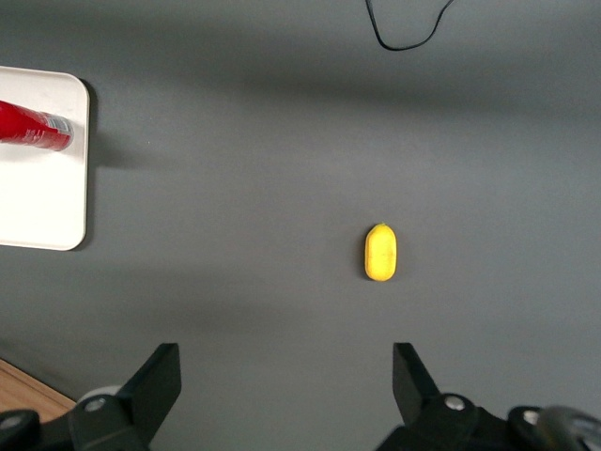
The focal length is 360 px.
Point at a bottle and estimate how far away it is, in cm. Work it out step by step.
Location: (37, 129)
Edges: (32, 145), (37, 111)
Size in the image = √((37 - 32)² + (145 - 111)²) = 34 px
Real size ≈ 4.5 cm
Distance = focal length · real size / size in the image = 360 · 4.5 / 34 = 47.6 cm
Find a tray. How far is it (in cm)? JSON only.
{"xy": [56, 202], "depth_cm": 55.8}
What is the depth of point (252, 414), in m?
0.606
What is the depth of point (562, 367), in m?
0.611
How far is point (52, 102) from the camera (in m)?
0.540
